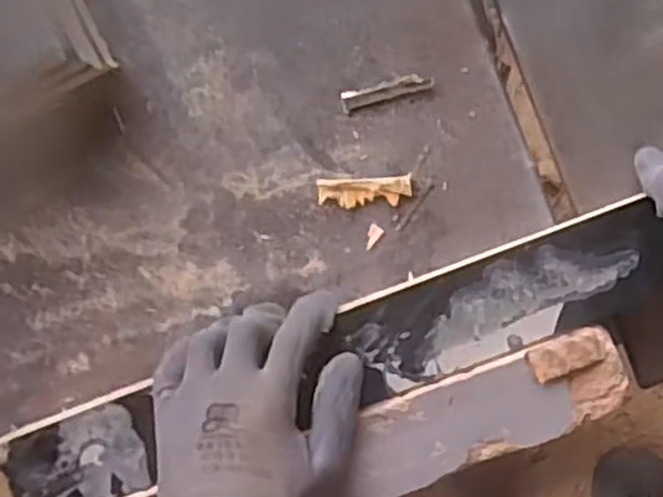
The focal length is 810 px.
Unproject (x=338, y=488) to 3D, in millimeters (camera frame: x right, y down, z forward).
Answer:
(8, 148, 503)

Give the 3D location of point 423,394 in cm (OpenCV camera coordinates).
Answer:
(6.0, 9.1, 49.9)

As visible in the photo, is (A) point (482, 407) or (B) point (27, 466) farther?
(B) point (27, 466)

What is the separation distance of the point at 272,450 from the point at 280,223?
16.2 cm

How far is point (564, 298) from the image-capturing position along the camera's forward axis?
0.488 meters

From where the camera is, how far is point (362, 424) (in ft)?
1.656

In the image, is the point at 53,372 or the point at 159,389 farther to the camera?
the point at 53,372

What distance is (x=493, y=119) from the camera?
1.739ft

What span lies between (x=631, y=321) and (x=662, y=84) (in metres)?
0.162

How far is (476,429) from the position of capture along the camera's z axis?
493 mm

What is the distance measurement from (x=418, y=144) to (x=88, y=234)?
9.32 inches

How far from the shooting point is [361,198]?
54.7 centimetres

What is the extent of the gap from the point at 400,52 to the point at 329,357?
0.206m

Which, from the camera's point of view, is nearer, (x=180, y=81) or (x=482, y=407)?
(x=482, y=407)

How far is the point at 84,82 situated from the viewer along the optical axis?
55.8cm

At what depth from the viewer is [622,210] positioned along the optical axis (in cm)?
47.7

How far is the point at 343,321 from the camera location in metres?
0.518

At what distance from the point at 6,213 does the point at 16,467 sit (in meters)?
0.170

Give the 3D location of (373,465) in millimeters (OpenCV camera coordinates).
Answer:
(29, 135, 504)

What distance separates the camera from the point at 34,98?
545 mm

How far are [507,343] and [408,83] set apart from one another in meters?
0.184
